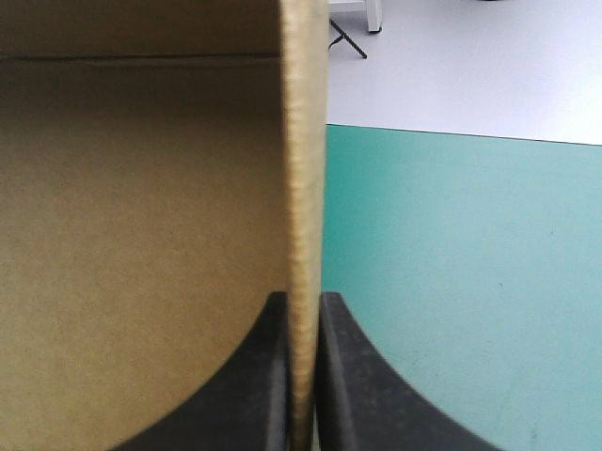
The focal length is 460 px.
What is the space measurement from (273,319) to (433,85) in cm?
170.7

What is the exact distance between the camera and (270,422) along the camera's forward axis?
66mm

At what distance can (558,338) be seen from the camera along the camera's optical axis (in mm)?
451

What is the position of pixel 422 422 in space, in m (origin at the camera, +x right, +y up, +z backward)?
(0.017, -0.031, -0.067)

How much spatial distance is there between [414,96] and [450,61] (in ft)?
0.636

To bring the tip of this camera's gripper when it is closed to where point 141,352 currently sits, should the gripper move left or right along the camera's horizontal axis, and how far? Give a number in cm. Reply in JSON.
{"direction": "left", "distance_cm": 6.3}

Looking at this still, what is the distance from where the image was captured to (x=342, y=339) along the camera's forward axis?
0.305 ft

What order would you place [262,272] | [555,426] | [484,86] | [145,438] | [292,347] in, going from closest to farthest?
[145,438]
[292,347]
[262,272]
[555,426]
[484,86]

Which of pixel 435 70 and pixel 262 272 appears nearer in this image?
pixel 262 272

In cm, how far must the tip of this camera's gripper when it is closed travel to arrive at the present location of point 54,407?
12.5

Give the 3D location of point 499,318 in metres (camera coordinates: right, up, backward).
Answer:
(0.202, -0.116, -0.476)

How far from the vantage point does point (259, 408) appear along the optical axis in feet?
0.228

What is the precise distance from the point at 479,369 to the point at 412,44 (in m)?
1.606

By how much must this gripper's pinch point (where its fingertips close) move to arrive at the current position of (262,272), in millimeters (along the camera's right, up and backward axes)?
(-16, 5, -57)

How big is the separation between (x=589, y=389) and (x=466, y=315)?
0.394ft

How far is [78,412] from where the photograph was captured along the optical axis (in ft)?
0.602

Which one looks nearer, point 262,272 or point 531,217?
point 262,272

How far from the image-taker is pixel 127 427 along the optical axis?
18.6cm

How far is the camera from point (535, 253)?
0.507 meters

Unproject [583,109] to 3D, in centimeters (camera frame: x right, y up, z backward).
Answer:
(85.4, 28.4, -141.3)

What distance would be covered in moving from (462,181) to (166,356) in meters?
0.487

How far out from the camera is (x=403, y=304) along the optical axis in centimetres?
51.0

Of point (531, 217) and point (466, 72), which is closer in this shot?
point (531, 217)

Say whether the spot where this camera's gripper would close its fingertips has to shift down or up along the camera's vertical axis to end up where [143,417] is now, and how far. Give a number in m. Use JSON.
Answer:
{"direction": "down", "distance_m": 0.053}

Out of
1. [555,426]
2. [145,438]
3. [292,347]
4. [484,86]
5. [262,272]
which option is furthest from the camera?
[484,86]

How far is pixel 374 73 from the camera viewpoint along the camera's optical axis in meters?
1.806

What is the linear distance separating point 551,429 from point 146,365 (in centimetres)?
38.4
